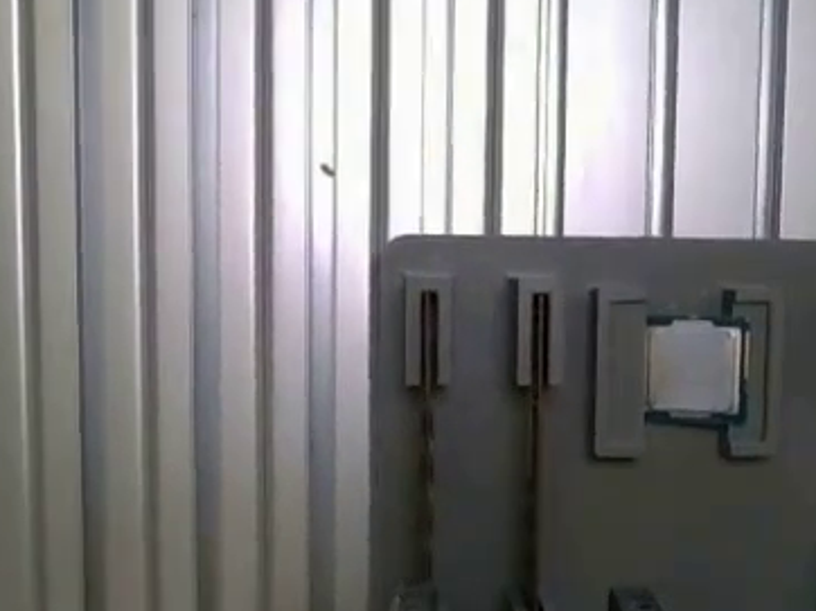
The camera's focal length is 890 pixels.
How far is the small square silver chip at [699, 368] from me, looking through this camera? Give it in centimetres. 30.3 centimetres
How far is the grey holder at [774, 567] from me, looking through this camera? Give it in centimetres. 31.9 centimetres
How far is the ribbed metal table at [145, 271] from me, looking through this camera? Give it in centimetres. 30.7 centimetres
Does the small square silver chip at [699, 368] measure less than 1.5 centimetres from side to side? no
